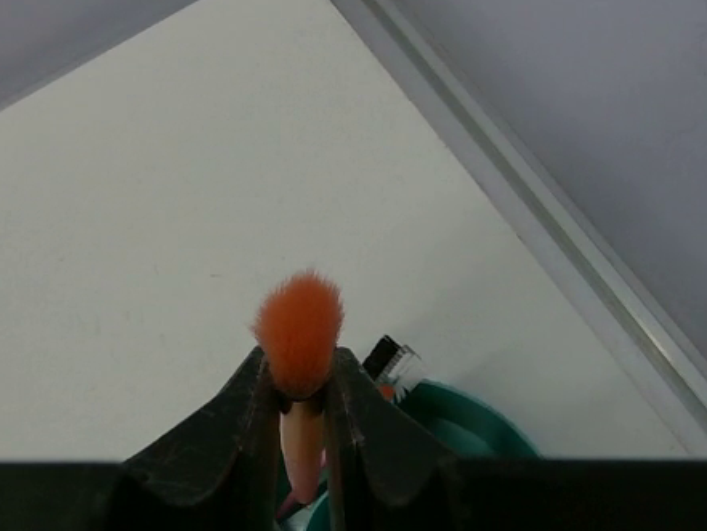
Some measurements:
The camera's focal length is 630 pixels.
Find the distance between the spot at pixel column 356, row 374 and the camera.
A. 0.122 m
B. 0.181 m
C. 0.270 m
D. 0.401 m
A

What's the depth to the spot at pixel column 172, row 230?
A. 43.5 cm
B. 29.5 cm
A

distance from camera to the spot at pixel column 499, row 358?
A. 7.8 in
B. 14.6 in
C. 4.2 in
B

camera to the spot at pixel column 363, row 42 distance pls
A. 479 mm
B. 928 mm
A

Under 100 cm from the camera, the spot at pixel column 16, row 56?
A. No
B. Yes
B

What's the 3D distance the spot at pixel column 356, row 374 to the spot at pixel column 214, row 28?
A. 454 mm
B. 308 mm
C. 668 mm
A

